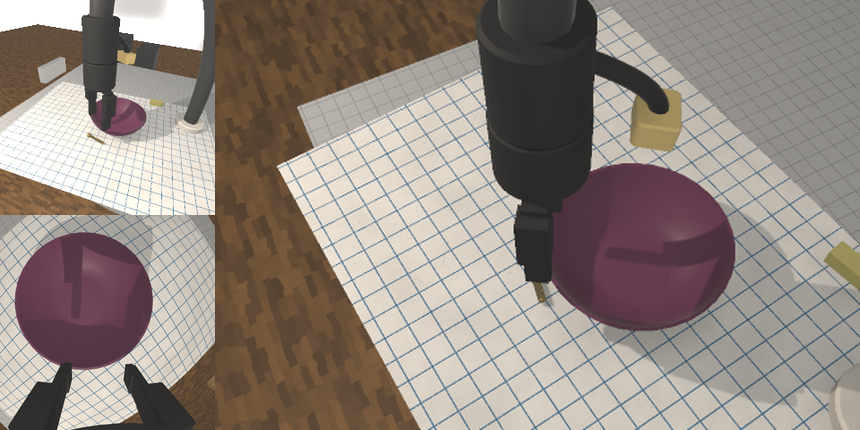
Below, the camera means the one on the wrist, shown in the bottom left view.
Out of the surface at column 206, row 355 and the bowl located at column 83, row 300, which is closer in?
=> The bowl located at column 83, row 300.
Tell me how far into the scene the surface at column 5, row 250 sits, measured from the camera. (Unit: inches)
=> 6.9 inches.
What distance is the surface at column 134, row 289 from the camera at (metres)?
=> 0.186 metres.
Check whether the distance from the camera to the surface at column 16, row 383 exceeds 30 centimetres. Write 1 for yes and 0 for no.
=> 0
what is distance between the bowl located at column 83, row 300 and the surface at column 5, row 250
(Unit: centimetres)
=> 17.4 centimetres.
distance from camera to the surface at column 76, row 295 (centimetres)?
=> 20.0 centimetres.
